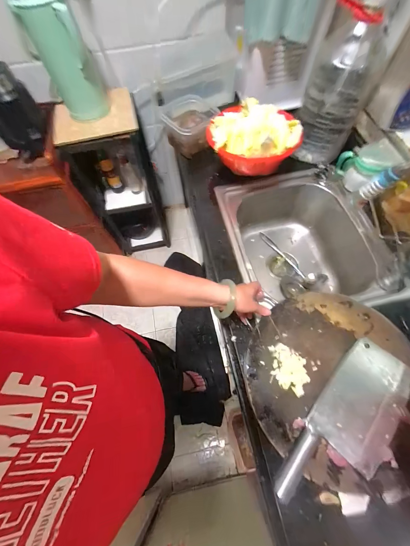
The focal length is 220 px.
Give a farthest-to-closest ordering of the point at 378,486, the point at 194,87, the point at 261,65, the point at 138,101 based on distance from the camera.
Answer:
the point at 138,101
the point at 194,87
the point at 261,65
the point at 378,486

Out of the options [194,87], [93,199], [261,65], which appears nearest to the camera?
[261,65]

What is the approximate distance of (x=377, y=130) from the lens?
2.077ft

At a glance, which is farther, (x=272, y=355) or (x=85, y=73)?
(x=85, y=73)

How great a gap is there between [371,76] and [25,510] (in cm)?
99.0

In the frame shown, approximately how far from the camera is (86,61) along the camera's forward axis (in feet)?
2.33

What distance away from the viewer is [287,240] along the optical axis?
0.85 meters

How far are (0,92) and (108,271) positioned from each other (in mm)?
876

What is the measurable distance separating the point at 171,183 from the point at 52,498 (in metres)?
1.48

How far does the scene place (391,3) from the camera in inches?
18.10

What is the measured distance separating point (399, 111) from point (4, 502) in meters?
0.91

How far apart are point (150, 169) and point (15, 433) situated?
1409mm

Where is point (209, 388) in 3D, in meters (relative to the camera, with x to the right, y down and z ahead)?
(0.022, 0.605, 1.173)

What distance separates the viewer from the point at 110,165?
102.8cm

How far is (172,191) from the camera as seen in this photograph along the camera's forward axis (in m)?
1.51

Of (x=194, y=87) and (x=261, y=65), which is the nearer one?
(x=261, y=65)

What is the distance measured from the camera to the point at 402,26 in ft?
1.64

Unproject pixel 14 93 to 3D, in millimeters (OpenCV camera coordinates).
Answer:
(-640, -603, 749)

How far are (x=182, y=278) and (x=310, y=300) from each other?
28.2 centimetres

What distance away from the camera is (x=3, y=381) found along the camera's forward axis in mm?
146

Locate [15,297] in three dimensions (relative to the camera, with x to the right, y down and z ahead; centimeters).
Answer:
(-13.4, 1.7, 15.8)

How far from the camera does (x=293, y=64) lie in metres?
0.73

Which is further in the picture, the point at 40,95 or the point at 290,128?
the point at 40,95
